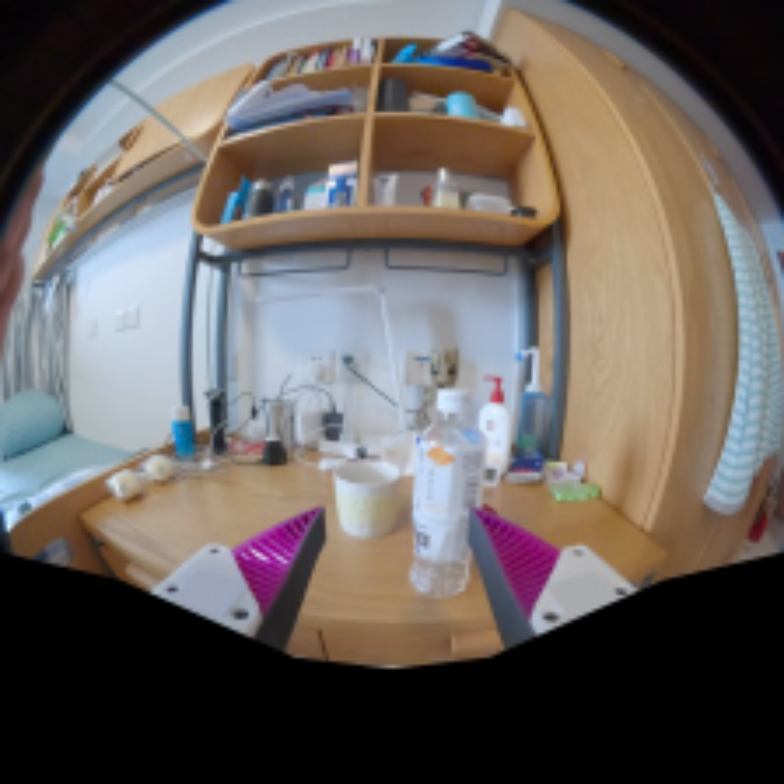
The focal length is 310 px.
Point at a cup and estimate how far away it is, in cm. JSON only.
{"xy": [365, 498], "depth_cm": 34.8}
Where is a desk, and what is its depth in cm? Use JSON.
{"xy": [211, 526], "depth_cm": 34.7}
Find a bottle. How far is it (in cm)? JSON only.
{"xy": [446, 502], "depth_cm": 22.8}
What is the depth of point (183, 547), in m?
0.284
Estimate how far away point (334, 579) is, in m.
0.278
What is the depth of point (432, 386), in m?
0.723
